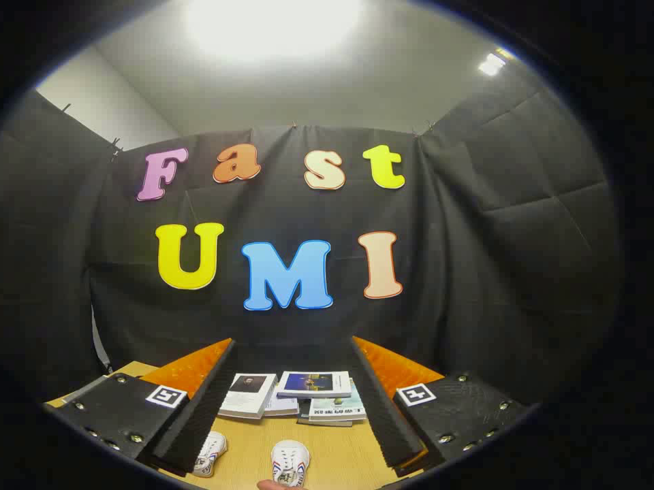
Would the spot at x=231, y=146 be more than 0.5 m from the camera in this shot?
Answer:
Yep
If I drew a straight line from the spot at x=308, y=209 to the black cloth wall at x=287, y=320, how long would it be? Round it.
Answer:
0.53 m
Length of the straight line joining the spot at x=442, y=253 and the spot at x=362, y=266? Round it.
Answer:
0.37 m
